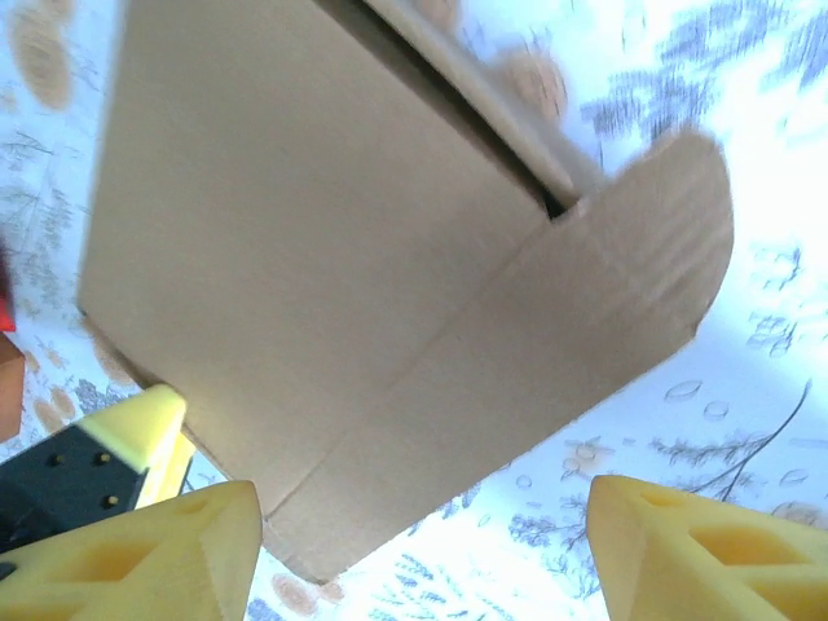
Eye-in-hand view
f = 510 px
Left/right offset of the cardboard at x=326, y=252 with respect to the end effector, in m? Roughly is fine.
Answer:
Left: 0.03 m
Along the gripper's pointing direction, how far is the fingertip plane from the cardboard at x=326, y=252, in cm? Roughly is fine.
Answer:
8 cm
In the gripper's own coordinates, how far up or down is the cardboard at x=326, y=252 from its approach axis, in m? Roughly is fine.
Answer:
Up: 0.02 m
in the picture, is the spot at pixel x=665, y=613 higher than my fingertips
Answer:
No
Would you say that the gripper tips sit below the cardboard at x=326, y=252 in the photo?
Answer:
Yes
